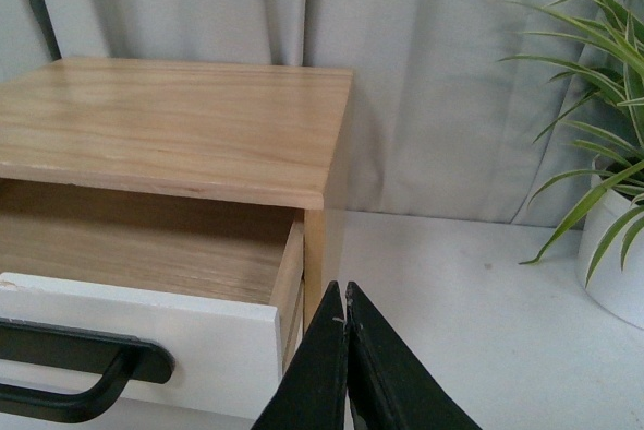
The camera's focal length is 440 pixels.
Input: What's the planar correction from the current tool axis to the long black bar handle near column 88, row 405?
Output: 9.8 centimetres to the left, 10.4 centimetres down
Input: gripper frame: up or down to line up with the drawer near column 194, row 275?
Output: down
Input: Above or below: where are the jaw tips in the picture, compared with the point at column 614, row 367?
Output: above
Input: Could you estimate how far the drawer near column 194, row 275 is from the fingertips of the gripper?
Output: 22.9 centimetres
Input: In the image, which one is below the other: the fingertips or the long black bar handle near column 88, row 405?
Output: the long black bar handle near column 88, row 405
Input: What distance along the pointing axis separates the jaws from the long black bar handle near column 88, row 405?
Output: 4.0 centimetres
